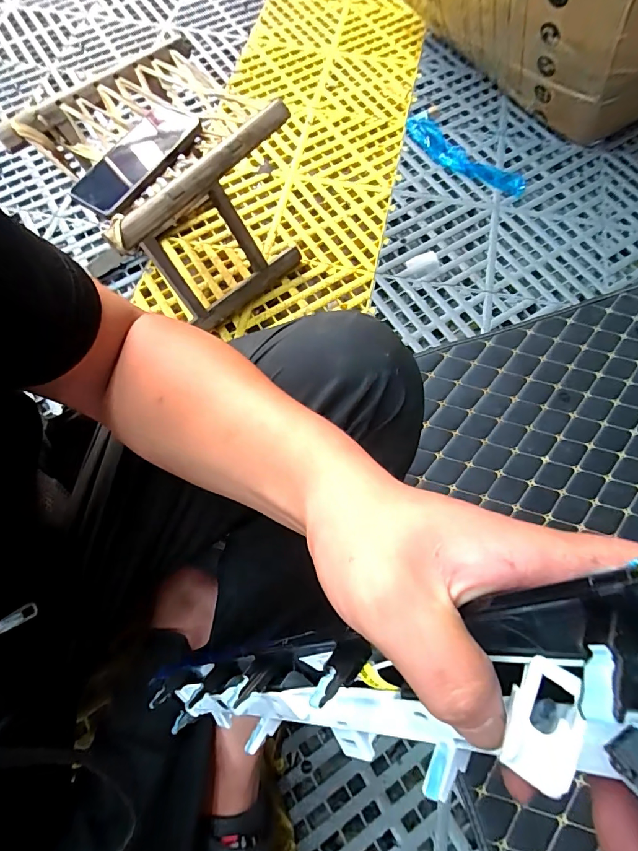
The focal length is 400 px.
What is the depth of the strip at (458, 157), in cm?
80.4
